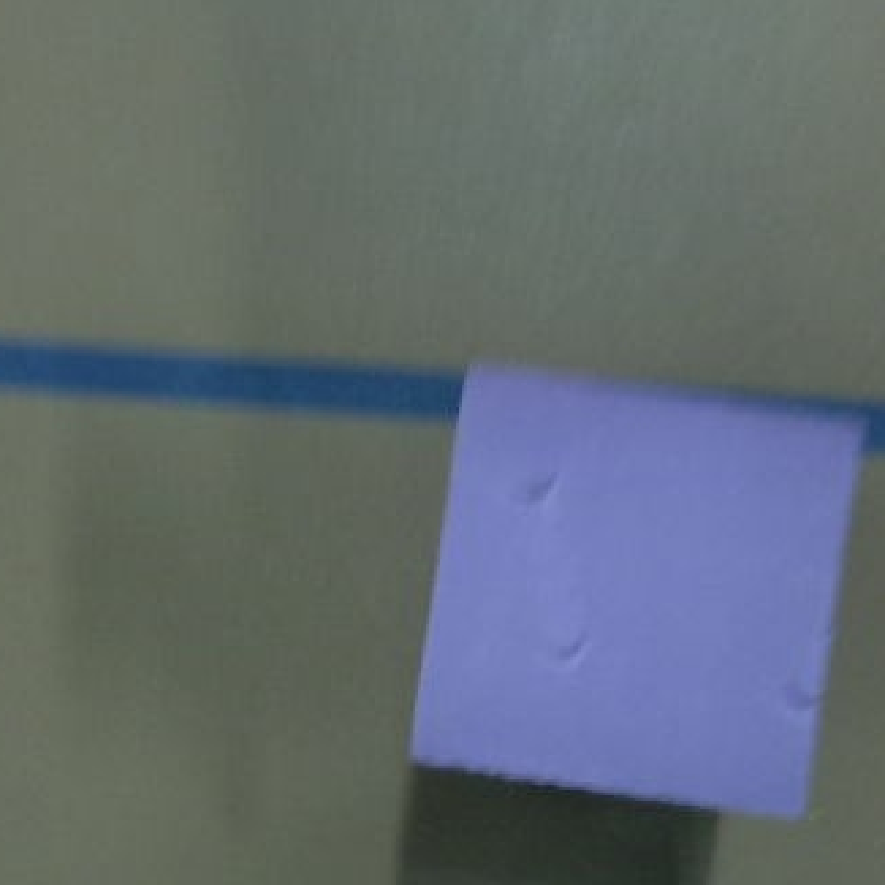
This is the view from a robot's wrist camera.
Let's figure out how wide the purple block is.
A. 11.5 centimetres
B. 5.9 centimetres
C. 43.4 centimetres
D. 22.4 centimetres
B
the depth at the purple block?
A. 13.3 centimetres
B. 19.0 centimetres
B
